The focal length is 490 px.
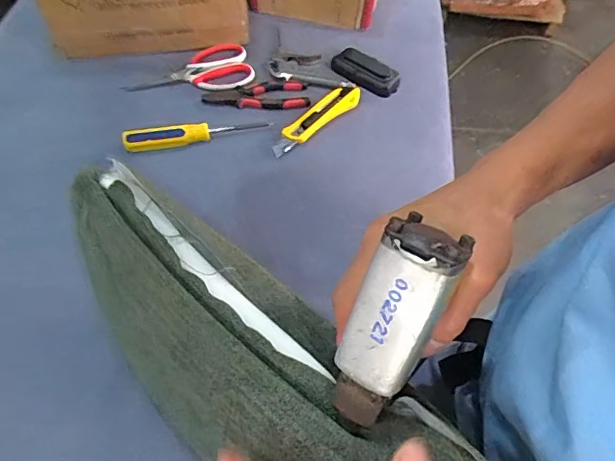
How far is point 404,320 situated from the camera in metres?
0.248

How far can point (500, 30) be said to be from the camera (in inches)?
77.84

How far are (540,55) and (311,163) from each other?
1.780 meters

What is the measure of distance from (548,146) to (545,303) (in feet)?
0.343

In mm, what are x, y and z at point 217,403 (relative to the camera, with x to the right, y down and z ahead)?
(-62, 119, 336)

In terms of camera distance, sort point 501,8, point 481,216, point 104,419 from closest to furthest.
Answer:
point 481,216
point 104,419
point 501,8

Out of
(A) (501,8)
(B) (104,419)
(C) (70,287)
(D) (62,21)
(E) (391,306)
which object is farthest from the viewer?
(A) (501,8)

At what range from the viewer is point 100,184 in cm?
39.1

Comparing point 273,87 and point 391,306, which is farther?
point 273,87

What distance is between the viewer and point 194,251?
1.157 feet

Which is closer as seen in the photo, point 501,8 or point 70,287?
point 70,287

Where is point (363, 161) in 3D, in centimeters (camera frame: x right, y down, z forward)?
(7.7, -9.6, 67.8)

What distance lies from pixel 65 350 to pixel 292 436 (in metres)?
0.318

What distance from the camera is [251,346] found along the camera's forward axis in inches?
12.49

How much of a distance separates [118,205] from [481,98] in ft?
5.955

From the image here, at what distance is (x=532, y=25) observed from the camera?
200.5cm

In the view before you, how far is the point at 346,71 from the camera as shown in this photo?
2.513 ft

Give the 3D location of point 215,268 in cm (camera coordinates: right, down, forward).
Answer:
(-6.5, 2.7, 34.4)

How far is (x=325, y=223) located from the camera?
2.022 ft

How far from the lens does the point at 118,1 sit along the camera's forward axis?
2.338 feet

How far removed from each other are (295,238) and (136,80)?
1.286ft

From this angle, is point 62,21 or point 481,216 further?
point 62,21

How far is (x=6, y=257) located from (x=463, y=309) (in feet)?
1.725
